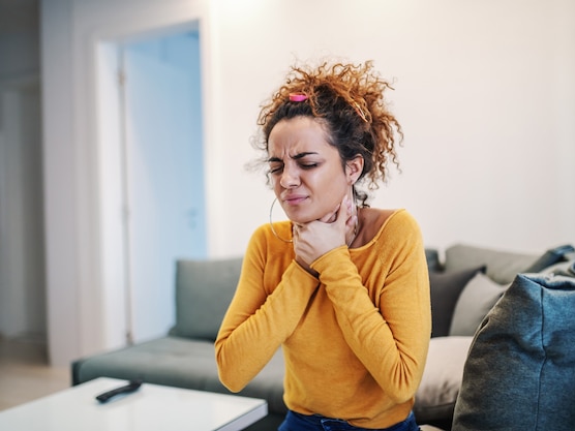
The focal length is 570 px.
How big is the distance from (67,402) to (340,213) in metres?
1.17

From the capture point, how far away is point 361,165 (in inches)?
46.8

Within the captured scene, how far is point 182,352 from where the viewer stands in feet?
8.82

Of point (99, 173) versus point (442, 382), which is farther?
point (99, 173)

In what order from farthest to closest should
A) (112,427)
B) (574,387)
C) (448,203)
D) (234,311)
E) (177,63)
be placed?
(177,63) > (448,203) > (112,427) > (234,311) > (574,387)

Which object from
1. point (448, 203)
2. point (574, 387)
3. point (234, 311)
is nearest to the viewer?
point (574, 387)

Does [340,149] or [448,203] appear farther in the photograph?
[448,203]

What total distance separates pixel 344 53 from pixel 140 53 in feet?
6.07

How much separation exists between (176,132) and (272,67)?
1477 mm

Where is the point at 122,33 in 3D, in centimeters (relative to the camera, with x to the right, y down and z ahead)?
(-113, -124, 387)

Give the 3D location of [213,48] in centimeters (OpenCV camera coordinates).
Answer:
(-45, -103, 349)

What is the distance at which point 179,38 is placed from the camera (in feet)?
15.9

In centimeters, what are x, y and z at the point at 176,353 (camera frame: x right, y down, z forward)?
(-52, 65, 267)

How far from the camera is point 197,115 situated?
4.83 metres

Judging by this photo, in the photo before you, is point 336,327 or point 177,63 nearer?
point 336,327

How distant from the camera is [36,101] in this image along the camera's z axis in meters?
5.25

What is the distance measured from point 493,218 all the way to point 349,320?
1.91 metres

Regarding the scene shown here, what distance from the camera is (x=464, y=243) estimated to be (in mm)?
2838

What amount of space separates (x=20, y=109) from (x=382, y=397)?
200 inches

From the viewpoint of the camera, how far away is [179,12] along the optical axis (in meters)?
3.61

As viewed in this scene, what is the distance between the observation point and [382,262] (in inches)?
44.9

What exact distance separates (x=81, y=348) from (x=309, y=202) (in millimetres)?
3483

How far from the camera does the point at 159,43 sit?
4.52 metres
